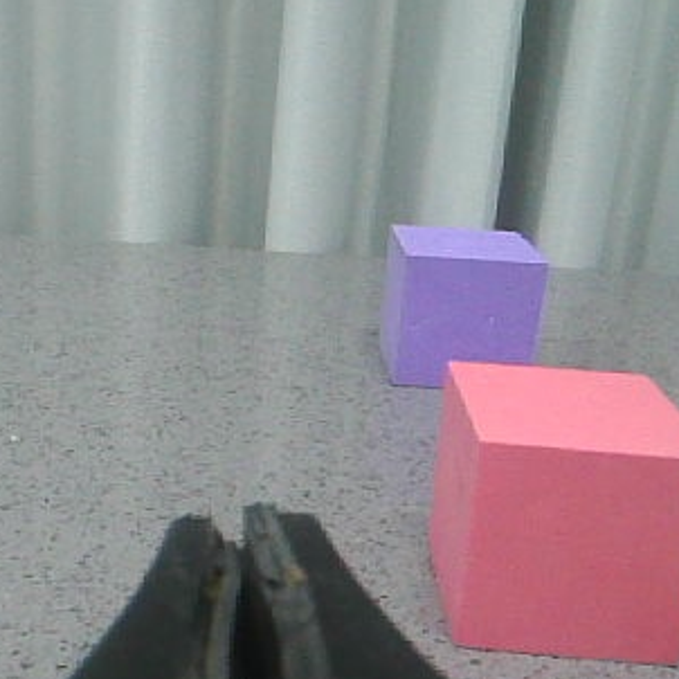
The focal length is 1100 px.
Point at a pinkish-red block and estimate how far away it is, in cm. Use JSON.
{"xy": [578, 477], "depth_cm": 28.1}
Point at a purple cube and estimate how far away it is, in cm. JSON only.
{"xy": [464, 288], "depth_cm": 47.3}
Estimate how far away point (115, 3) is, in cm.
69.2
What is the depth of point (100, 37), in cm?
70.5
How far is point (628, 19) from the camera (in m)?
0.68
